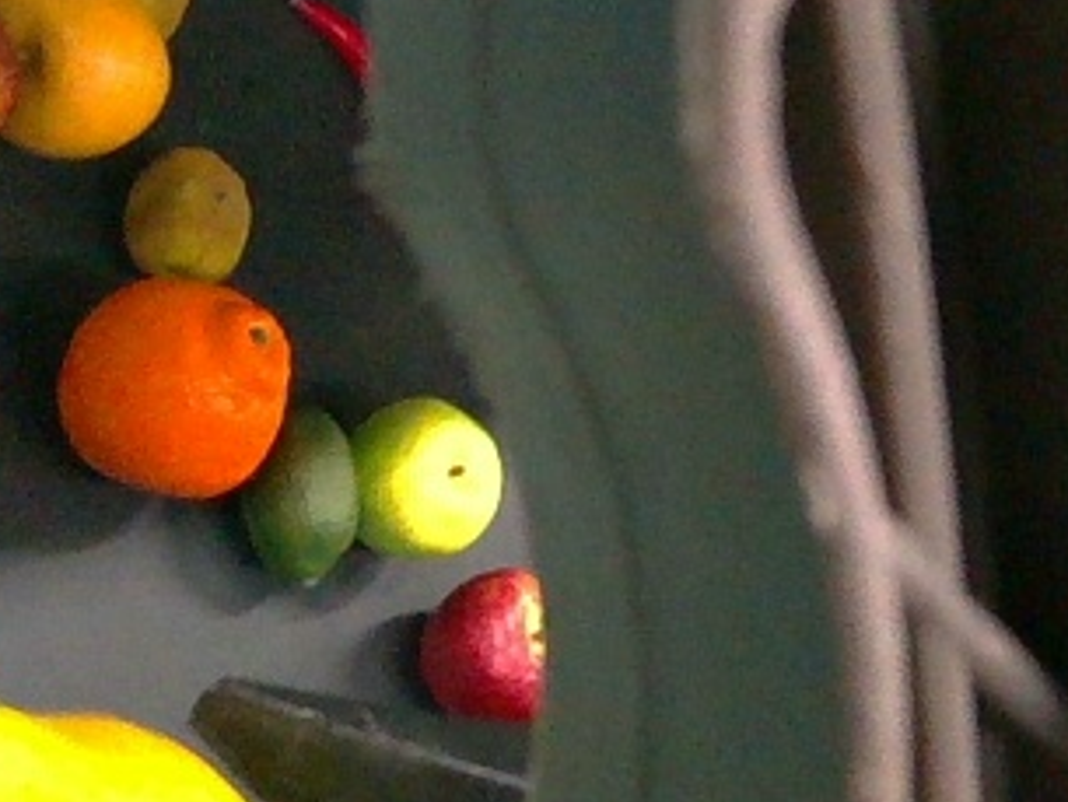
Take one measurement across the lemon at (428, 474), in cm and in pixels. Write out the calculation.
True size ≈ 7.5 cm
Endpoints: (422, 397), (435, 554)
Size in pixels = √((435 - 422)² + (554 - 397)²) = 158 px
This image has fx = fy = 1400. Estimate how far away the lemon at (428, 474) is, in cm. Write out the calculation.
Distance from the camera = focal length · true size / size in pixels = 1400 · 7.5 / 158 = 66.5 cm
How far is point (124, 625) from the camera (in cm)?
56.2
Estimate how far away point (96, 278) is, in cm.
59.8
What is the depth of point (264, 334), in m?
0.551
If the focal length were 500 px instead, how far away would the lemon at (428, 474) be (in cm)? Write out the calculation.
Distance from the camera = focal length · true size / size in pixels = 500 · 7.5 / 158 = 23.7 cm
